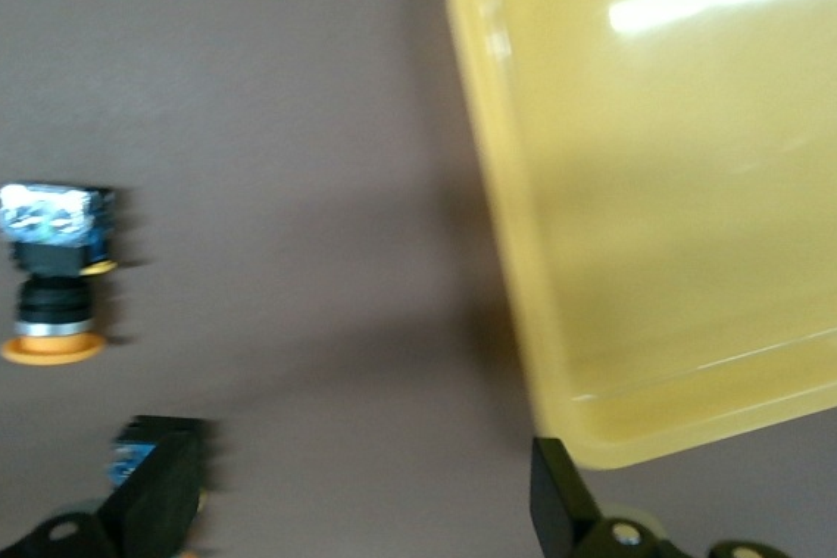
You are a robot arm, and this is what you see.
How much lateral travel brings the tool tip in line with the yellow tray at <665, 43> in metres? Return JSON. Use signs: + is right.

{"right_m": 0.138}

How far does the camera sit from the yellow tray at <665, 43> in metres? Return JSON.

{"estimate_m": 0.276}

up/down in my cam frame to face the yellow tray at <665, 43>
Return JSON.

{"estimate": "up"}

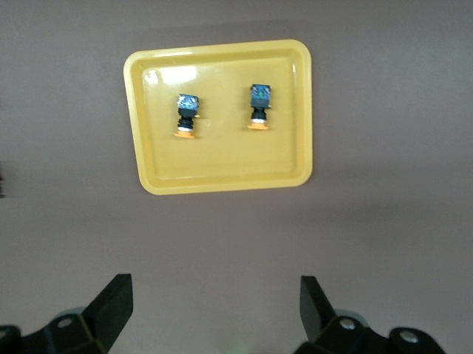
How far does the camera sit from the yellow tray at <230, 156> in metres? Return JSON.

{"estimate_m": 0.573}

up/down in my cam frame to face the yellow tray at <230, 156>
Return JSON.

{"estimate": "up"}

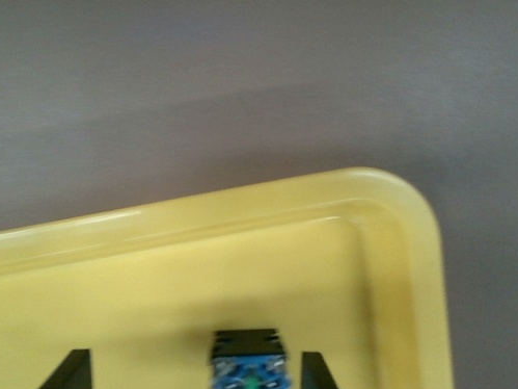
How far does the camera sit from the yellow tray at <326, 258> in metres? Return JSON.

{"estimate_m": 0.207}

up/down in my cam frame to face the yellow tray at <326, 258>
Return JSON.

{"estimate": "up"}

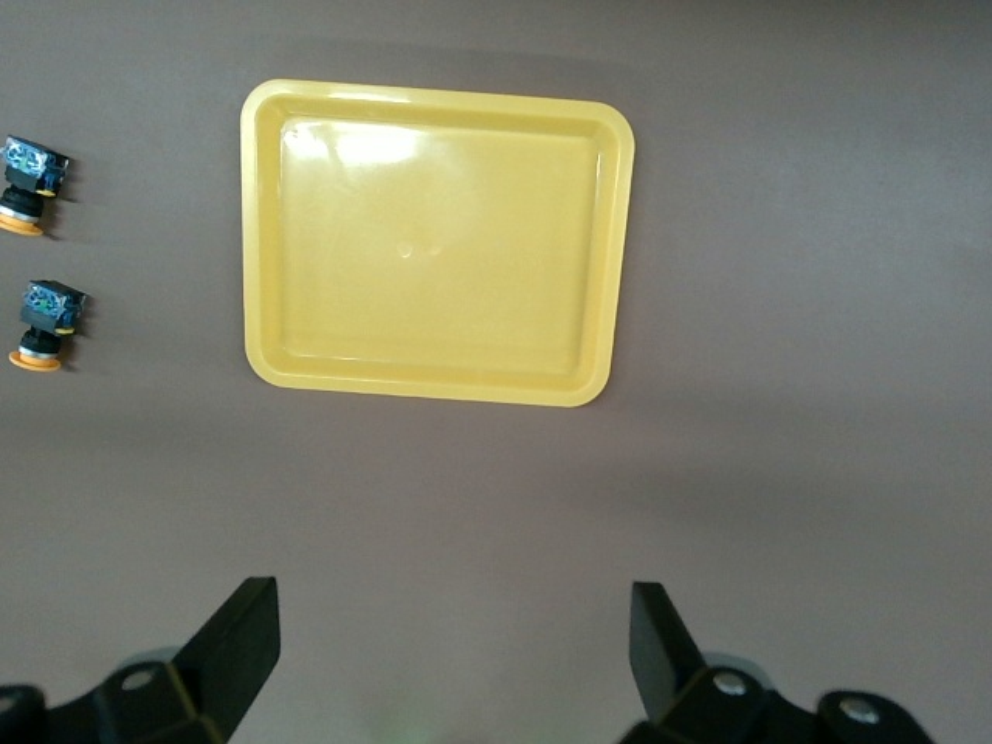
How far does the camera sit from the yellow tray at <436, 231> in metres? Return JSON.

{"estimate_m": 0.551}

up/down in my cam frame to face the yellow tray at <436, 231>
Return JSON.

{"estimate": "up"}

